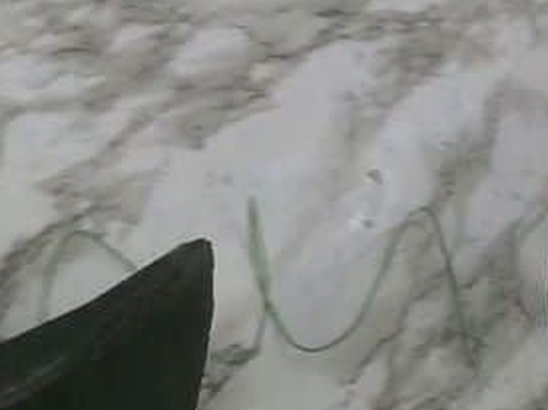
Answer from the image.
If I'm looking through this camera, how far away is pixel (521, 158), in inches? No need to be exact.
16 in
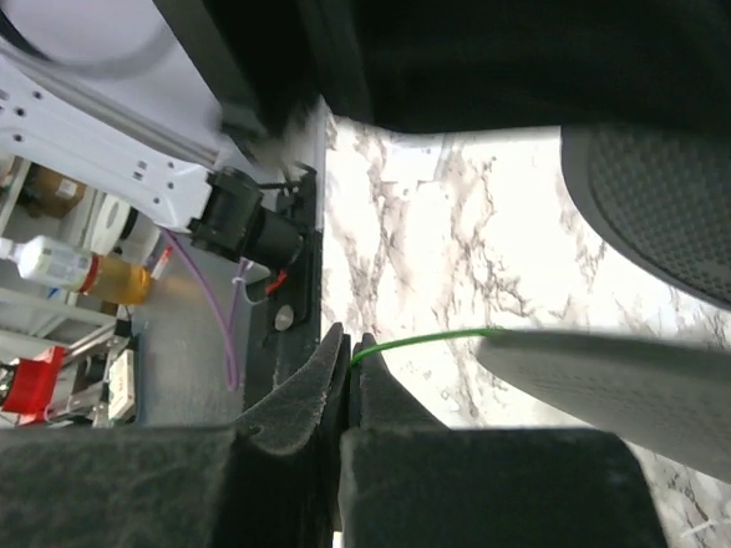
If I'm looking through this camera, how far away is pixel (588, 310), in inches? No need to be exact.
13 in
